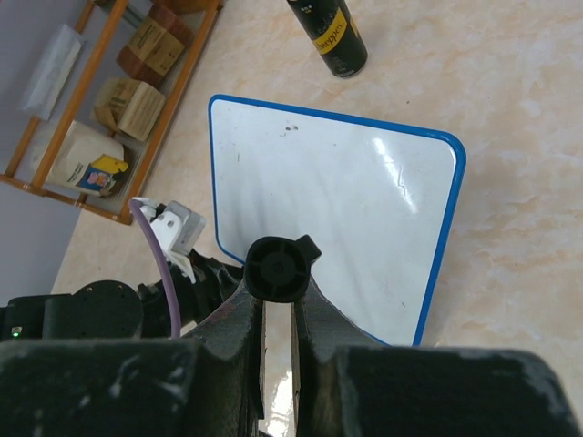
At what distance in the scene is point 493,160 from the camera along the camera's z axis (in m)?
0.372

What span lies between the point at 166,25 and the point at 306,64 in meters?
0.312

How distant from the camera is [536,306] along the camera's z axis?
1.041 ft

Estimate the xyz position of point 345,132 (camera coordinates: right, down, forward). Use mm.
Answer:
(45, -75, 299)

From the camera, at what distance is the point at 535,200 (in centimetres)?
34.2

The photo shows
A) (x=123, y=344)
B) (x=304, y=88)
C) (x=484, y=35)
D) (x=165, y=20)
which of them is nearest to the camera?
(x=123, y=344)

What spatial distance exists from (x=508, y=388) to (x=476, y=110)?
0.433 meters

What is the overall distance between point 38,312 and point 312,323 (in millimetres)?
310

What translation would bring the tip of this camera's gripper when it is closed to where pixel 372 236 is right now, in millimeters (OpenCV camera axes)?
(70, -8, 145)

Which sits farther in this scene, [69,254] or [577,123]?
[69,254]

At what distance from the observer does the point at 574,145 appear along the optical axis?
33.8 cm

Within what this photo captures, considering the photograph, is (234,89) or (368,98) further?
(234,89)

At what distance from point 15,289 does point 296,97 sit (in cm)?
69.9

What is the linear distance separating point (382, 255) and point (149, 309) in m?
0.215

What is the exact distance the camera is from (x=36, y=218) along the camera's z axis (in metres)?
0.747

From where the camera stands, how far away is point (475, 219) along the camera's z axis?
364 mm

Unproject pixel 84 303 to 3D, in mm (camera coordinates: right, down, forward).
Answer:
(-163, 64, 277)

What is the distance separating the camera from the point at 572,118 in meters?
0.346

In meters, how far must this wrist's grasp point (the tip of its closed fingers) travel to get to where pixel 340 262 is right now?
0.179

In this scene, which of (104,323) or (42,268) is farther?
(42,268)

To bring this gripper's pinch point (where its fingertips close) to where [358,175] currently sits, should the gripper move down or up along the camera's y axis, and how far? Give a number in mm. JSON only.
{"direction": "up", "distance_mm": 59}

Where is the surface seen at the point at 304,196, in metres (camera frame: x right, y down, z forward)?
(0.013, -0.024, 0.345)

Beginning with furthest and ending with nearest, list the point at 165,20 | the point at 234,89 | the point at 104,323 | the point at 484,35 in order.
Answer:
the point at 165,20 > the point at 234,89 > the point at 484,35 > the point at 104,323

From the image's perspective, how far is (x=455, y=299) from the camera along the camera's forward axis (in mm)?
352

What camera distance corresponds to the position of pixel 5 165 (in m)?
0.699

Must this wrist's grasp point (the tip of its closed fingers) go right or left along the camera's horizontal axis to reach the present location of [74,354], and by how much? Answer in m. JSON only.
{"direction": "left", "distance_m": 0.017}

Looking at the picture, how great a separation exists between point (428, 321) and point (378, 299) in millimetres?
94
